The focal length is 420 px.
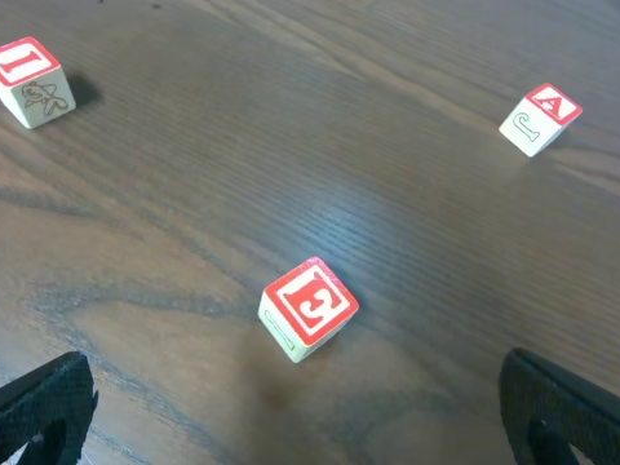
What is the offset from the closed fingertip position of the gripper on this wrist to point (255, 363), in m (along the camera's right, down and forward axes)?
(-0.020, 0.024, 0.092)

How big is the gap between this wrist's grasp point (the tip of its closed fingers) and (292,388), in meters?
0.096

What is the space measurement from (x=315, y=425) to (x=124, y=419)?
0.259ft

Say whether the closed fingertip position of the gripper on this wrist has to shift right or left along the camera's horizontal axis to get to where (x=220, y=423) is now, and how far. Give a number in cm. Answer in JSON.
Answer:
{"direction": "left", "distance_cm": 3.2}

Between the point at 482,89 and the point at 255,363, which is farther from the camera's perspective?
the point at 482,89

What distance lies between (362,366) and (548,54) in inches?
12.56

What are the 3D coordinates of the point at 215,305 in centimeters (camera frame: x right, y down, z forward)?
(-4.5, 3.4, 19.6)

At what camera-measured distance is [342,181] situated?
24.8cm

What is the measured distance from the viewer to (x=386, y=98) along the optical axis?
29.2 cm

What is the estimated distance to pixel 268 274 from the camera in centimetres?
20.9

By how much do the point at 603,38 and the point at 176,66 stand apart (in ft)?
1.244

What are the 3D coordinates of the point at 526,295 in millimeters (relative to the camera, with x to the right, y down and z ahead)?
(117, 34, 233)

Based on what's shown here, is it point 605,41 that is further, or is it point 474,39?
point 605,41

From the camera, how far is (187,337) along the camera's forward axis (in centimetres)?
18.6

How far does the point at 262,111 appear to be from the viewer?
0.264 m

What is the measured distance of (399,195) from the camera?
9.88 inches

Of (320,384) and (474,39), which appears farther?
(474,39)

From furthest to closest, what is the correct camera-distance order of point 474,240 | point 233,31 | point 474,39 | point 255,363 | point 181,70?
point 474,39 → point 233,31 → point 181,70 → point 474,240 → point 255,363

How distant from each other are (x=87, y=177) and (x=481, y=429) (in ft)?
0.754

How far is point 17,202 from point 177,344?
111 millimetres

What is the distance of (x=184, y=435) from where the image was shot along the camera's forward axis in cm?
16.7

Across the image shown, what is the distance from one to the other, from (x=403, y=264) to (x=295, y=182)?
75 mm

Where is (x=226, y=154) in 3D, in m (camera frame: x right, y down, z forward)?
(-0.049, -0.045, 0.241)

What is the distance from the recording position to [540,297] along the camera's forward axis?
234 millimetres

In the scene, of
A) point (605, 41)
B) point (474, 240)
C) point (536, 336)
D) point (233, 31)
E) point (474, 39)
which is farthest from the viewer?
point (605, 41)

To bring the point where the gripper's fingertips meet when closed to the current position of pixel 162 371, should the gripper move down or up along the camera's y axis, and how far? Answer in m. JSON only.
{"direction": "down", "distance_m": 0.025}

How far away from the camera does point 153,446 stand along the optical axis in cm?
16.3
